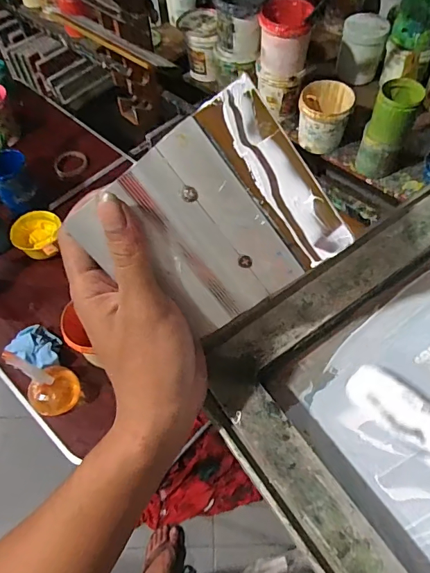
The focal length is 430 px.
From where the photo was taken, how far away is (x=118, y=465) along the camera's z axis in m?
0.241

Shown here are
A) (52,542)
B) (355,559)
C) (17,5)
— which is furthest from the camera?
(17,5)

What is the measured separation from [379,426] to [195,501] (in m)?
1.218

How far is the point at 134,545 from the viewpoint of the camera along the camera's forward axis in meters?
1.246

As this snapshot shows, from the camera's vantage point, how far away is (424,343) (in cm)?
31.6

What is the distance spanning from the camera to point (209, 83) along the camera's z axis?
3.985 feet

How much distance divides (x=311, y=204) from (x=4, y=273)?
1034 millimetres

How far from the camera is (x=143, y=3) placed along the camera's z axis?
3.336 ft

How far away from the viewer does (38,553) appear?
0.866 feet

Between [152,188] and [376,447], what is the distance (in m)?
0.221

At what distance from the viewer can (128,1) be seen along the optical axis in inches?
38.35

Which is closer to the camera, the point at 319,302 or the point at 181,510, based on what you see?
the point at 319,302

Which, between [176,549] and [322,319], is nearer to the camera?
[322,319]

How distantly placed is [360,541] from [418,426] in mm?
85

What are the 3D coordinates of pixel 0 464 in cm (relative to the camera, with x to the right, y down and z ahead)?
(-76.1, 63.1, 150.8)

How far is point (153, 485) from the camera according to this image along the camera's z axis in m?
0.271

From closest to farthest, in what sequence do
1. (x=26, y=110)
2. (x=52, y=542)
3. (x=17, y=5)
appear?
1. (x=52, y=542)
2. (x=26, y=110)
3. (x=17, y=5)

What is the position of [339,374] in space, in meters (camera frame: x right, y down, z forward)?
(0.090, 0.064, 0.308)

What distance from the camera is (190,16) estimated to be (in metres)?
1.168

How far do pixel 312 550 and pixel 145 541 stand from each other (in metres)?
1.213

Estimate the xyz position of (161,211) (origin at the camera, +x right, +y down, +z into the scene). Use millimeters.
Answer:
(-28, -40, 227)

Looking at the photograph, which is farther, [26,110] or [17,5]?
[17,5]

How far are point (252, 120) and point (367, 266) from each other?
0.529 feet
